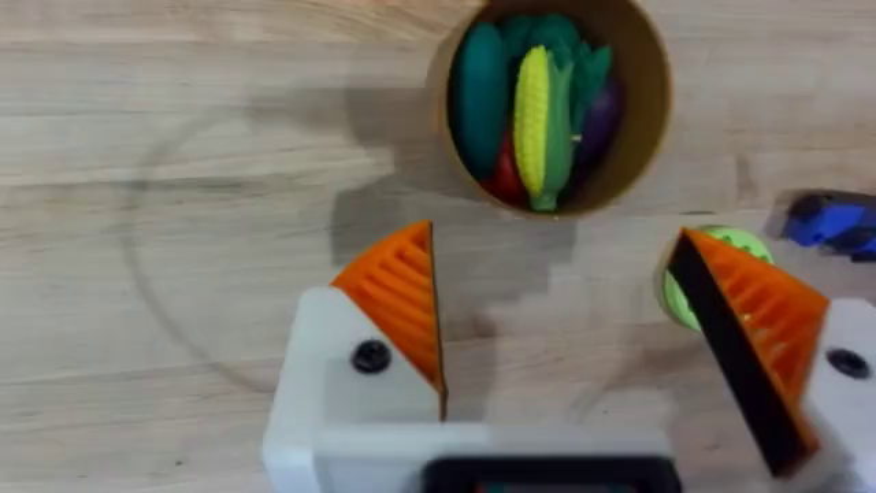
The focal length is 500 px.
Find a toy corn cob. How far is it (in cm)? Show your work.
Pixel: (542, 123)
Endpoints: (541, 211), (544, 47)
Apparent size = sqrt((544 - 541)^2 + (211 - 47)^2) = 164 px
Actual size ≈ 9.8 cm
Depth = focal length * actual size / apparent size = 500 * 9.8 / 164 = 29.9 cm
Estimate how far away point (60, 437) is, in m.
0.353
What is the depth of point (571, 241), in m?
0.402
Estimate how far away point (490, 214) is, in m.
0.392
